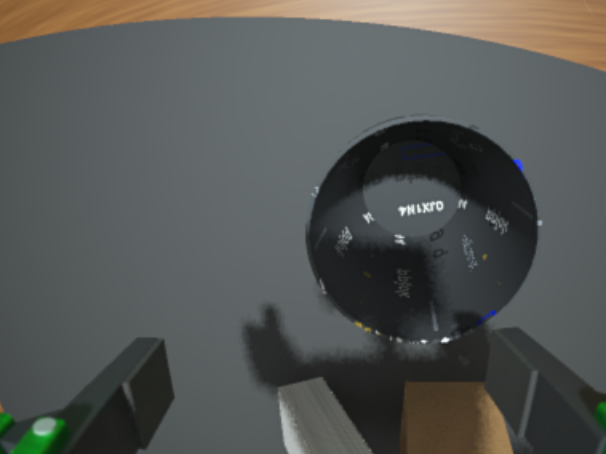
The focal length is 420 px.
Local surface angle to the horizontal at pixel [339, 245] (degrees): 83°
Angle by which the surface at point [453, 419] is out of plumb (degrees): 0°
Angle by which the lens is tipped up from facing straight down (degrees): 21°
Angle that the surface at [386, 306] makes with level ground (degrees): 87°
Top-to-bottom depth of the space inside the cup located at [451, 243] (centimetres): 8 cm
